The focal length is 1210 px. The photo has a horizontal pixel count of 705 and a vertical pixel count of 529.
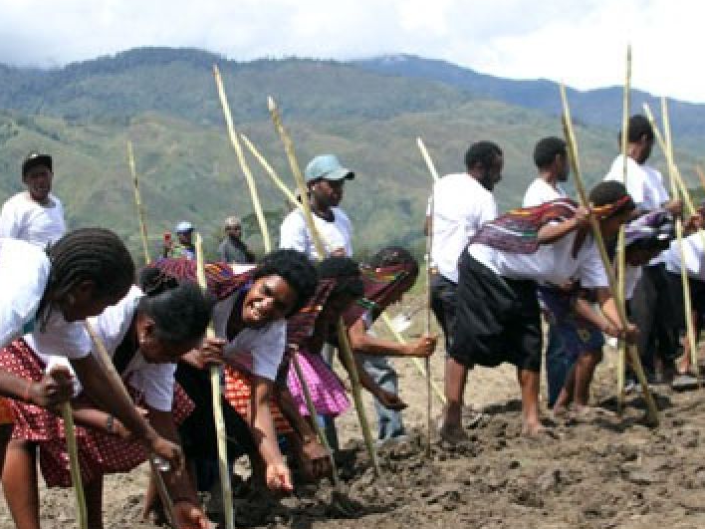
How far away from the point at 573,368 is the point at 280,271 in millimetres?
3150

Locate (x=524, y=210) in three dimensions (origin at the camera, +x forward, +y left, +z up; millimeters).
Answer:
(6526, -929, 290)

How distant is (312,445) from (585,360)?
7.68 feet

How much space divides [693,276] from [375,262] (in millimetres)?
3114

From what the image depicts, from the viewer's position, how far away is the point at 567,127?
19.0 ft

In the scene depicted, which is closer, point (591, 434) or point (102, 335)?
point (102, 335)

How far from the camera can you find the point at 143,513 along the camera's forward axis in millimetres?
5377

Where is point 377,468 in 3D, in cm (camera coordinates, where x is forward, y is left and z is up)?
(553, -12, -94)

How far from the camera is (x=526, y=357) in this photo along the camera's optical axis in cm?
656

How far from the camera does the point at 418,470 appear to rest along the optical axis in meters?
5.80

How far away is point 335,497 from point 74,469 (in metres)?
1.54

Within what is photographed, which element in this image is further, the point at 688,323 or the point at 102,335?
the point at 688,323

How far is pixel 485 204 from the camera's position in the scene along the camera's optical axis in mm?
7135

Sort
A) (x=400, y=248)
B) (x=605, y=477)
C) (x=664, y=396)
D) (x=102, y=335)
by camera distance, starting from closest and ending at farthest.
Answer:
(x=102, y=335) → (x=605, y=477) → (x=400, y=248) → (x=664, y=396)

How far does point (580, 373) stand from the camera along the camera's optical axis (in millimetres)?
7120

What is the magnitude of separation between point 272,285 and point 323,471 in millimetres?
1027

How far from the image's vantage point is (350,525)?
4852mm

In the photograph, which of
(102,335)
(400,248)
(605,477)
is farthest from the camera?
(400,248)

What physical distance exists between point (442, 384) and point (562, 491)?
5.35 m

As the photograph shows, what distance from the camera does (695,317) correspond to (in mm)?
8698

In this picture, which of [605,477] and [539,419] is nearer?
[605,477]

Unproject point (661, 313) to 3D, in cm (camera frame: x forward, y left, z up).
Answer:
(819, -211, -33)

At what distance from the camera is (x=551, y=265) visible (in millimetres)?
6509
